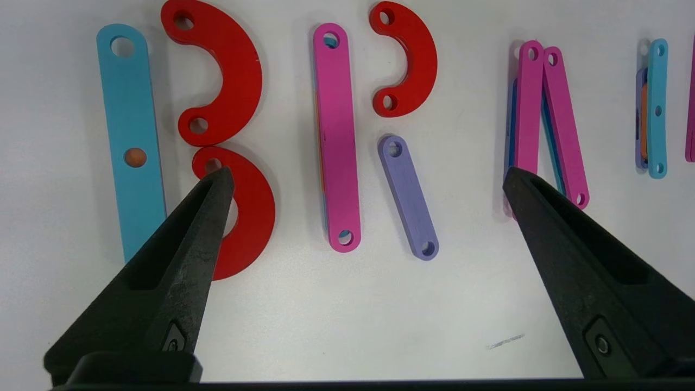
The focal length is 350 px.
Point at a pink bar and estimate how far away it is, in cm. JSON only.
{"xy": [332, 57], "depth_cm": 19.8}
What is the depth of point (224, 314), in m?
0.198
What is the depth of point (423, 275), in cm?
24.4
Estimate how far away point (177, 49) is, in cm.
17.7
